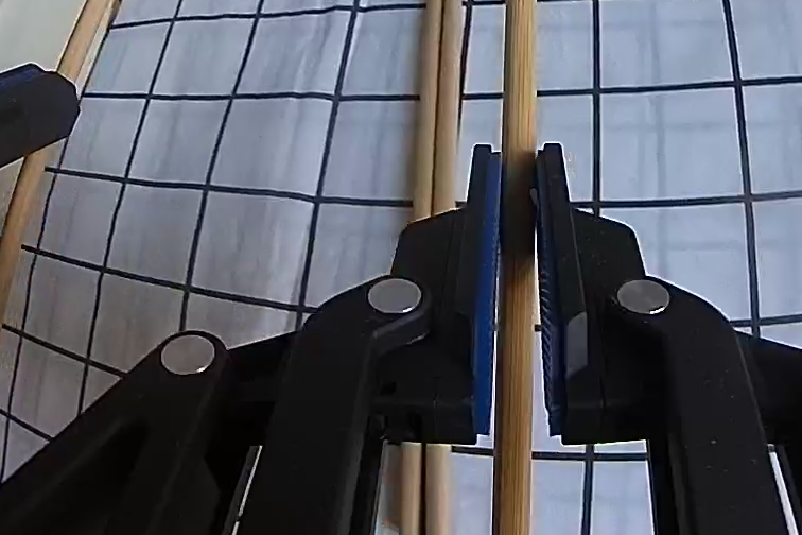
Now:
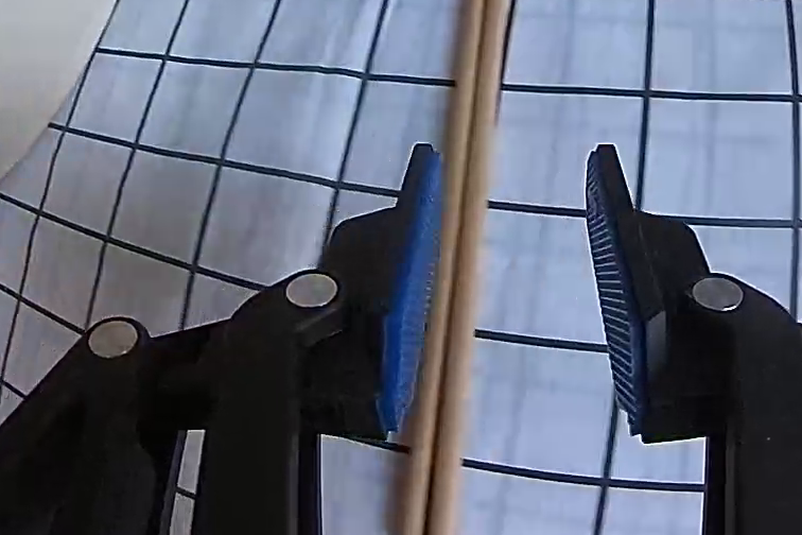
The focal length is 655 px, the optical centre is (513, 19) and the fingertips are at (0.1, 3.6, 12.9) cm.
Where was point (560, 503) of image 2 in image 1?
[550, 481]
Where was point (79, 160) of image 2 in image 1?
[72, 198]
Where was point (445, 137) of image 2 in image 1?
[412, 147]
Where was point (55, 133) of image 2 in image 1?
[48, 175]
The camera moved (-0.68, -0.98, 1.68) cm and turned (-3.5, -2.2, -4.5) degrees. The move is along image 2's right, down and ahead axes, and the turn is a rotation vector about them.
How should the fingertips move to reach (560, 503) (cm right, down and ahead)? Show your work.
Same point in image 1: (550, 481)
Lens distortion: too large to triangulate
Depth by eye ≈ 14.1 cm
Right of the camera ≈ 1.3 cm
Down from the camera ≈ 13.1 cm
Offset = (right, down, depth) − fingertips = (1.3, 13.1, 14.1) − (0.1, 3.6, 12.9) = (1.2, 9.5, 1.2) cm
Is that point where the fingertips would close? no
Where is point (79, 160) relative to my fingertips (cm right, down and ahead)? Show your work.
Same point in image 1: (72, 198)
Lens distortion: too large to triangulate
Depth by eye ≈ 22.3 cm
Right of the camera ≈ -18.0 cm
Down from the camera ≈ 5.9 cm
Offset = (right, down, depth) − fingertips = (-18.0, 5.9, 22.3) − (0.1, 3.6, 12.9) = (-18.1, 2.3, 9.4) cm
Is that point where the fingertips would close? no
